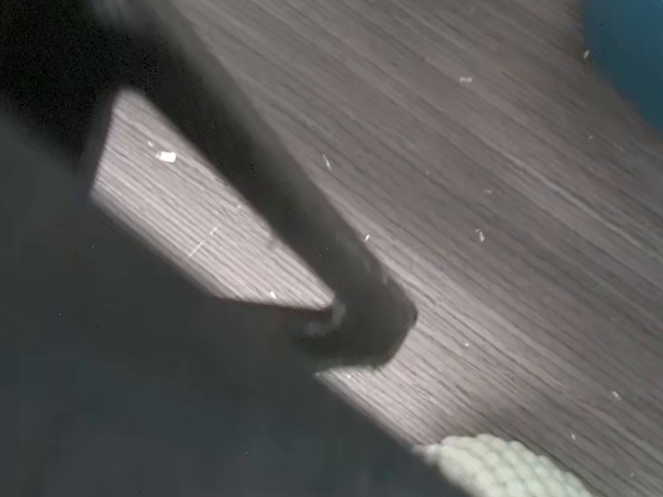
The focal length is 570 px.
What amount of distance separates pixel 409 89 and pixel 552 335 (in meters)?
0.097

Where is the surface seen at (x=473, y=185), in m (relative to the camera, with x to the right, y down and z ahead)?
(0.050, -0.020, 0.200)

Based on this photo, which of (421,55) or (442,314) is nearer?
(442,314)

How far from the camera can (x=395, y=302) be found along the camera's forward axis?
10.0 centimetres

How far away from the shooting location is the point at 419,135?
0.209m

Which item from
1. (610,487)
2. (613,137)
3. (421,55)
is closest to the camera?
(610,487)

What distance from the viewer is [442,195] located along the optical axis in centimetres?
20.2

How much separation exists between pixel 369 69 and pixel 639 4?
0.097 m

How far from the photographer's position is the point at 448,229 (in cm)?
19.9

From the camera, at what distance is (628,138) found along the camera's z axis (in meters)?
0.191

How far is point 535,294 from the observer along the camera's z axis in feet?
0.614

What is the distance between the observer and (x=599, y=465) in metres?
0.170

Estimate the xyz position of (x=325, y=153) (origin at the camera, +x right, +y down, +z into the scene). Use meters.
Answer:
(-0.001, -0.031, 0.216)

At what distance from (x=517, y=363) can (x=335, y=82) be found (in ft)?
0.379

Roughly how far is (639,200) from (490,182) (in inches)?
2.00

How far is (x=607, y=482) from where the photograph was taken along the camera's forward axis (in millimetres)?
168

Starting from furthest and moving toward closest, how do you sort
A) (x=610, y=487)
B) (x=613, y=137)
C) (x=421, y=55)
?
1. (x=421, y=55)
2. (x=613, y=137)
3. (x=610, y=487)

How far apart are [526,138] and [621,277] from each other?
56 millimetres

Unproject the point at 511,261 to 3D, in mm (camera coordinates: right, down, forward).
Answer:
(62, 5, 191)

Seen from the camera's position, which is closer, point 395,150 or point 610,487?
point 610,487

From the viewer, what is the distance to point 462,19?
0.704 ft

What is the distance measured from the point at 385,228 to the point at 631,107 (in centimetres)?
9.1

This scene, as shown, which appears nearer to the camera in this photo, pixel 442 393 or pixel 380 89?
pixel 442 393
